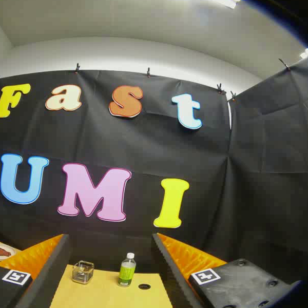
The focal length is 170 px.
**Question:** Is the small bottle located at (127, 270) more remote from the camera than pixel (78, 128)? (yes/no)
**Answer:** No

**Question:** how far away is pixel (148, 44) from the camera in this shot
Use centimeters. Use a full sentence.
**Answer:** The distance between the lens and pixel (148, 44) is 119.2 cm.

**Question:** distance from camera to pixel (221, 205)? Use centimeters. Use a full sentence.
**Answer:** Relative to the camera, pixel (221, 205) sits at a depth of 86.4 cm.

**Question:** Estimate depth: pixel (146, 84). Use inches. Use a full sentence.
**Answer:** The estimated depth of pixel (146, 84) from the camera is 38.7 in.

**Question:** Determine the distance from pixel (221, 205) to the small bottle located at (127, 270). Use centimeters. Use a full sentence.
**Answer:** The distance separating pixel (221, 205) and the small bottle located at (127, 270) is roughly 63.4 cm.

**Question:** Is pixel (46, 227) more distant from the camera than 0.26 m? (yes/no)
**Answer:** Yes

